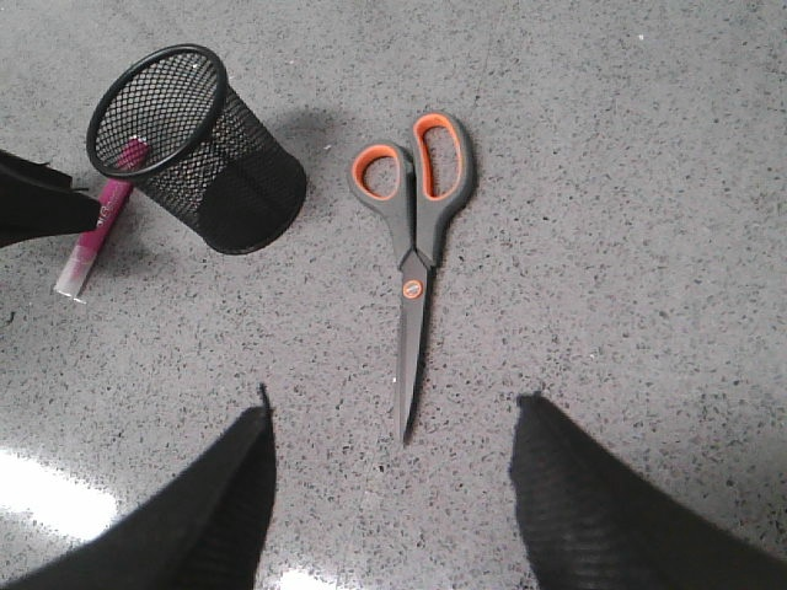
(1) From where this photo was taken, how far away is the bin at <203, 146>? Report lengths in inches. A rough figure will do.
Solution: The depth is 12 in.
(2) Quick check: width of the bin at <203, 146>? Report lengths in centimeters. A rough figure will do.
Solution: I'd estimate 8 cm.
